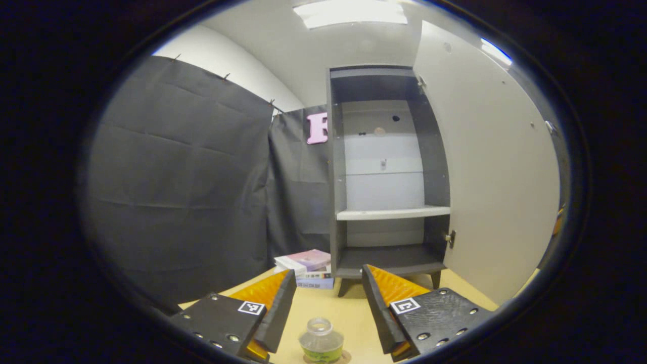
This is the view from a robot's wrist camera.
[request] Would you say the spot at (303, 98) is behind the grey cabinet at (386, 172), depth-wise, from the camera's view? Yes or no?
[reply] yes
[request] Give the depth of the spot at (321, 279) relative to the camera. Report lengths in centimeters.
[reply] 55.3 centimeters
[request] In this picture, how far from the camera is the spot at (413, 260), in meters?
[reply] 0.457 meters
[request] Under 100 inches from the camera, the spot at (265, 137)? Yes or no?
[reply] yes
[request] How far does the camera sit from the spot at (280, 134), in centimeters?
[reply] 129.7 centimeters
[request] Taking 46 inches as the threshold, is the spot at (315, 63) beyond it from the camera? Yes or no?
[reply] yes
